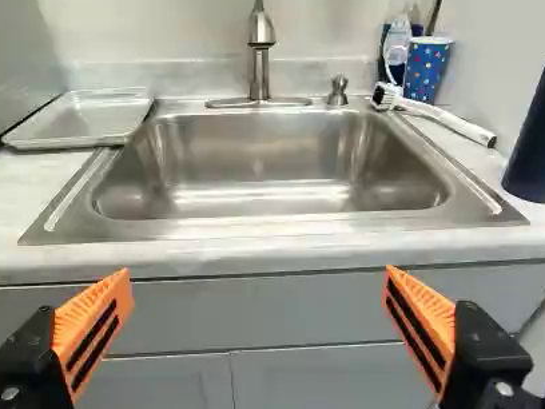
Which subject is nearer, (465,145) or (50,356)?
(50,356)

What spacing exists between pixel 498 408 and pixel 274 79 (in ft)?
2.739

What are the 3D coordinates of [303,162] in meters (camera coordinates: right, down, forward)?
(0.079, -0.107, 0.813)

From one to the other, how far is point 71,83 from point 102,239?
24.44 inches

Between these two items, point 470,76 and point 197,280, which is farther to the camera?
point 470,76

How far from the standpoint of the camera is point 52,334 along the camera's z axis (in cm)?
11.4

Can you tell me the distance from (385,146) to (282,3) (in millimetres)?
424

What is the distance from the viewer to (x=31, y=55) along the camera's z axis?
636 mm

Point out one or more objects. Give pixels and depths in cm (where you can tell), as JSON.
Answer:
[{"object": "stainless steel rectangular sink", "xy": [270, 186], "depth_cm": 82.2}, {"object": "slender brushed-metal faucet", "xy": [258, 48]}, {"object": "short metal pump", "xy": [338, 92], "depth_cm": 77.8}]

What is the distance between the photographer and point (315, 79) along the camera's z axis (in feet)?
2.775

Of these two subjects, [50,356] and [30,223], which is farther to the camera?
[30,223]

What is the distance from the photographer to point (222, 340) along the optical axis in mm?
456

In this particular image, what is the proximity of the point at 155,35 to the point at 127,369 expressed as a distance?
736mm

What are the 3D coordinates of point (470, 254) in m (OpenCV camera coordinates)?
(0.240, 0.061, 0.399)

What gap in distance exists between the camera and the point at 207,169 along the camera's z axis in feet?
2.608

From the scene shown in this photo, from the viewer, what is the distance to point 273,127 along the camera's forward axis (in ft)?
2.523

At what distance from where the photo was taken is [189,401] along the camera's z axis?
0.560 metres

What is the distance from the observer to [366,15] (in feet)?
2.610
